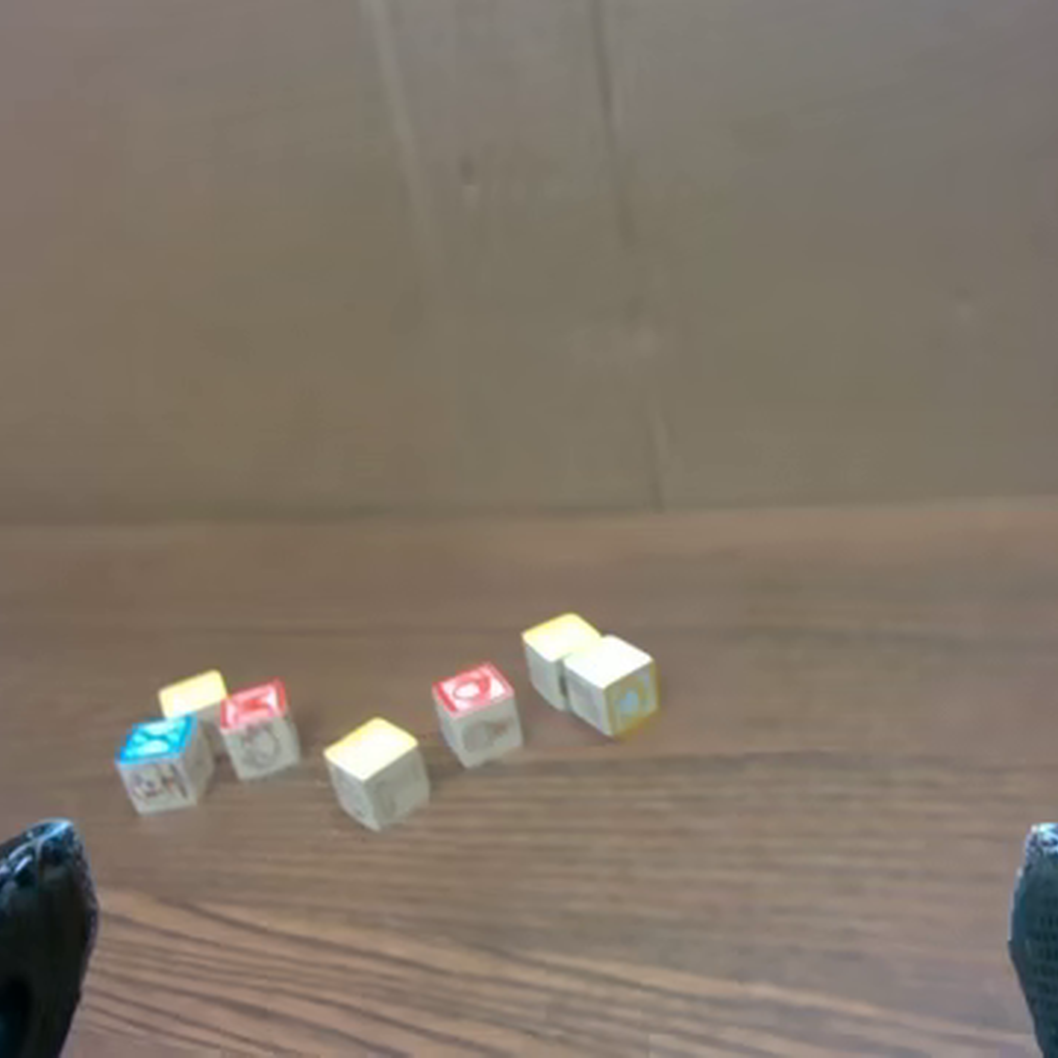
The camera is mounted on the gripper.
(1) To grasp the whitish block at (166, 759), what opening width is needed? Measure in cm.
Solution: Probably around 4.0cm.
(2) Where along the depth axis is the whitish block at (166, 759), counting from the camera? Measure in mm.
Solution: About 427mm from the camera.
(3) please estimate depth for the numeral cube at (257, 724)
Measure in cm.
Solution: Estimated at 43.9cm.
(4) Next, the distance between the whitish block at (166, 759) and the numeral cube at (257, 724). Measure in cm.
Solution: Best guess: 4.2cm.
